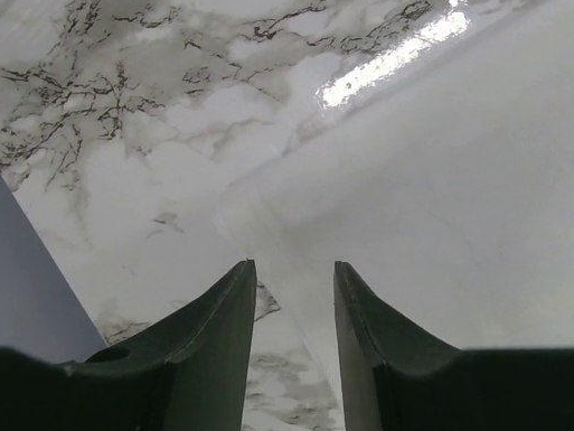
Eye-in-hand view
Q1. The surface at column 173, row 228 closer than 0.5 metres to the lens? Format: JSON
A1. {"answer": true}

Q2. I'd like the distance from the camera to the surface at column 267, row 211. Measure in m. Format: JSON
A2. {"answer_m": 0.203}

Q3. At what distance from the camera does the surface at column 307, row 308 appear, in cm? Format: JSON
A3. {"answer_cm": 21.1}

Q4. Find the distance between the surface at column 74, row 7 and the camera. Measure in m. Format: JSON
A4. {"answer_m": 0.205}

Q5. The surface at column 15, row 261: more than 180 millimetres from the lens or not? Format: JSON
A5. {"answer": true}

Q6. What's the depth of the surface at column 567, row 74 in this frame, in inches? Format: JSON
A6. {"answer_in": 5.7}

